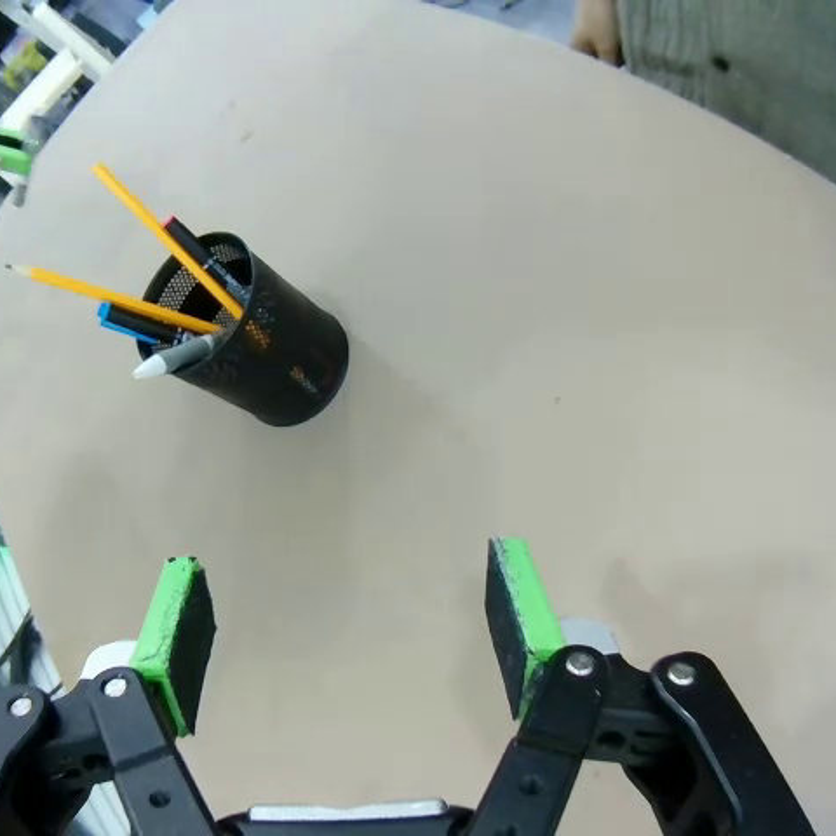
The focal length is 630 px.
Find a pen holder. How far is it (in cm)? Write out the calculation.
Location: (277, 366)
Endpoints: (161, 269), (325, 405)
Size in the image = √((325 − 161)² + (405 − 269)²) = 213 px
Physical size ≈ 12.3 cm
Distance from the camera = focal length × physical size / size in the image = 630 × 12.3 / 213 = 36.4 cm
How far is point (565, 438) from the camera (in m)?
0.303
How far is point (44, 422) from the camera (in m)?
0.520
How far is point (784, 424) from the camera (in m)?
0.248
